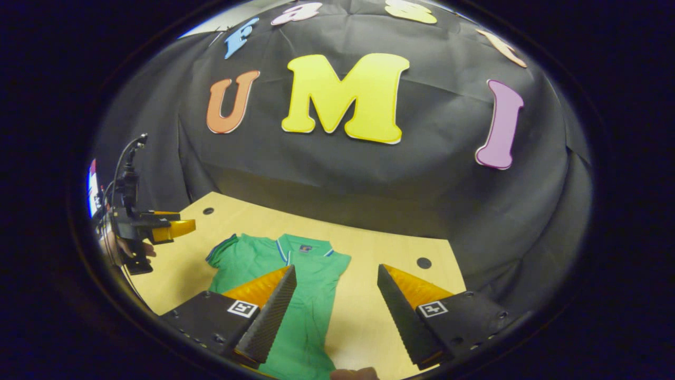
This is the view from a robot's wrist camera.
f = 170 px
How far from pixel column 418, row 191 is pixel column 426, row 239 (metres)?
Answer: approximately 0.258 meters
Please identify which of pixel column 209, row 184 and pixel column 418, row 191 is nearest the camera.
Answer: pixel column 418, row 191
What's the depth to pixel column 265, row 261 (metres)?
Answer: approximately 0.402 meters
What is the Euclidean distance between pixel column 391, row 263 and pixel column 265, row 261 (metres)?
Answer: approximately 0.368 meters
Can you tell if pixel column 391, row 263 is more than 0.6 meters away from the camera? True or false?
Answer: false
